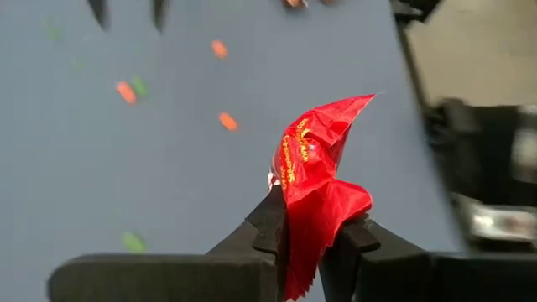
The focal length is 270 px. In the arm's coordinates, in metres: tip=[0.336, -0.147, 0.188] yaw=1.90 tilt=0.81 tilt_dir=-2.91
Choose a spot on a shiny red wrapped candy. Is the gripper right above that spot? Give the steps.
Shiny red wrapped candy: at (315, 181)
Spot straight below the gripper: (295, 200)
Error right in the picture ≈ 0.000 m
Error up in the picture ≈ -0.003 m
Picture right, in the arm's axes = (cos(yaw), sin(yaw)) = (cos(1.90), sin(1.90)) = (-0.323, 0.946)
Picture up, in the arm's axes = (-sin(yaw), cos(yaw)) = (-0.946, -0.323)
Move = error right · picture right + error up · picture up = 0.000 · (-0.323, 0.946) + (-0.003) · (-0.946, -0.323) = (0.003, 0.001) m
New position = tip + move = (0.336, -0.147) + (0.003, 0.001) = (0.339, -0.146) m
Length of the move = √(0.003² + 0.001²) = 0.003 m
Lined up (within 0.02 m)? 0.003 < 0.02, so yes
